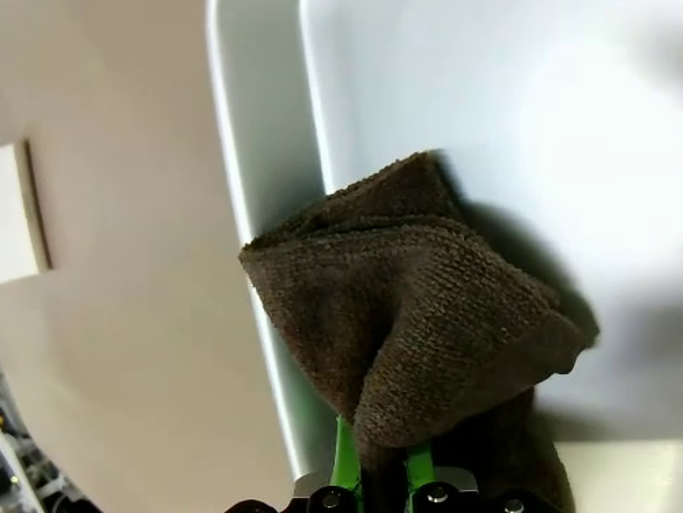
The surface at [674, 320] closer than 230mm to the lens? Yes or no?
Yes
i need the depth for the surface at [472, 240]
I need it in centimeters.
Approximately 10.9cm
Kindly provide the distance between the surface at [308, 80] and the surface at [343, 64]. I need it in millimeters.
Approximately 14mm
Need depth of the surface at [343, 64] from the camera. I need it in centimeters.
Approximately 14.0cm
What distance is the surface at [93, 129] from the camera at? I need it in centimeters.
Approximately 25.1cm
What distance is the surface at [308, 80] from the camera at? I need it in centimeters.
Approximately 14.8cm
